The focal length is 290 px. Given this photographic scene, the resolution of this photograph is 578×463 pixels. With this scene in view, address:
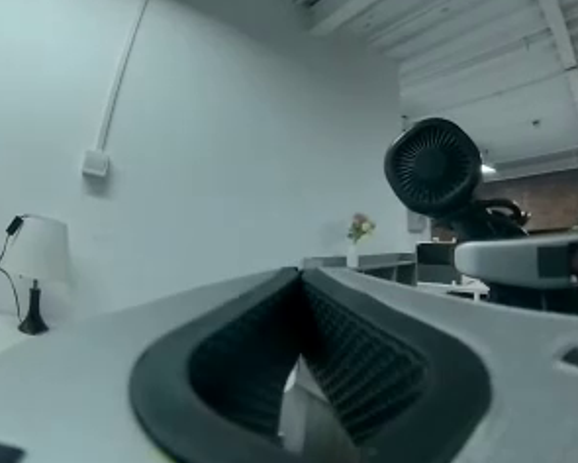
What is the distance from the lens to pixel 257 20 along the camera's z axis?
131.9 centimetres

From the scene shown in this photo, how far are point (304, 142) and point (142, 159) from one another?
848 millimetres

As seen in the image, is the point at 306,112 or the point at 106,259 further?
the point at 306,112

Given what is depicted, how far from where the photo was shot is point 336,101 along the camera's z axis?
1.692m

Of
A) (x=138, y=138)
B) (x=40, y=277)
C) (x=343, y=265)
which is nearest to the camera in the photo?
(x=40, y=277)

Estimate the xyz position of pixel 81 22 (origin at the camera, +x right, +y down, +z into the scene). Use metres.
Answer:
(-0.868, -0.764, 0.847)

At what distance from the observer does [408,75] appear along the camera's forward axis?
235.8 centimetres

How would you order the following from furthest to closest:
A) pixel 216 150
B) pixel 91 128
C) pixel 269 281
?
1. pixel 216 150
2. pixel 91 128
3. pixel 269 281

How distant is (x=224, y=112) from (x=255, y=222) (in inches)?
21.06

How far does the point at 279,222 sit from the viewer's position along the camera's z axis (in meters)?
1.485

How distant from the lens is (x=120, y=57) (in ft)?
3.172

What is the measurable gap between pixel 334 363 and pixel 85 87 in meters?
1.266

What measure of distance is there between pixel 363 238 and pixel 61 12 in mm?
1968

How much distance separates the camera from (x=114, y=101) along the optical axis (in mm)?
986

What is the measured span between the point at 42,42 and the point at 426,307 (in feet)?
4.562

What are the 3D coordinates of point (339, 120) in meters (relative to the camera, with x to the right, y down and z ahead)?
(0.318, -0.671, 1.714)

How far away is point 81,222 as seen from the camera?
3.215ft

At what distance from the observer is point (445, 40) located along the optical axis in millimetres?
1764

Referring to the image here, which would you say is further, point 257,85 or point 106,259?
point 257,85

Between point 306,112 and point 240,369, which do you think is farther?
point 306,112

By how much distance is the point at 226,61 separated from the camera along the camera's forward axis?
1.243m

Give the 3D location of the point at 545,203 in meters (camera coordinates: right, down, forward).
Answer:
(4.673, -0.189, 4.453)

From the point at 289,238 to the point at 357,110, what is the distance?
0.989 metres
